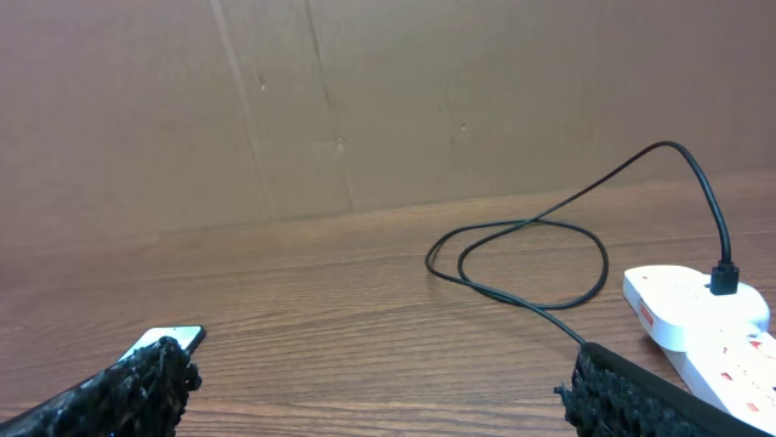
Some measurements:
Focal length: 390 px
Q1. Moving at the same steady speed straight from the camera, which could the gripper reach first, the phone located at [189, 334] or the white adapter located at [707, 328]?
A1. The white adapter

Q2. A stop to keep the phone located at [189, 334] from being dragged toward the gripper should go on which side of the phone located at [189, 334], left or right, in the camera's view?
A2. Right

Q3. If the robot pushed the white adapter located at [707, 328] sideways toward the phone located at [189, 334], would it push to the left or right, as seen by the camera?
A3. Left

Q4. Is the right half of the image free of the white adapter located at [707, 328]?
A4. No

